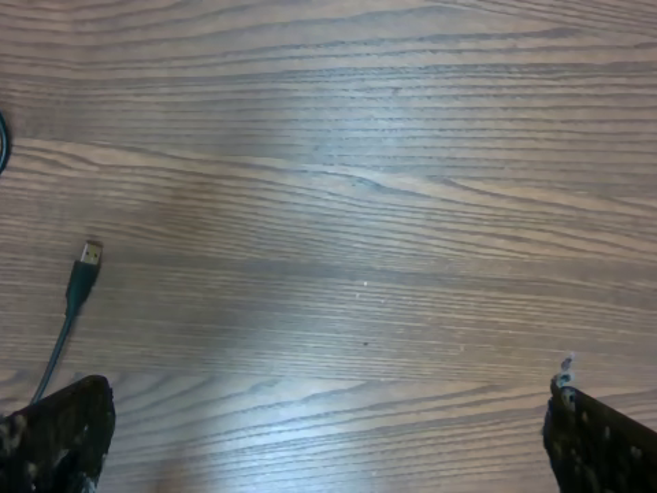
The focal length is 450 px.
- the point at [158, 312] depth value: 32cm
- the point at [203, 148] distance from lens: 31cm
- camera range to the point at [404, 293]: 34cm
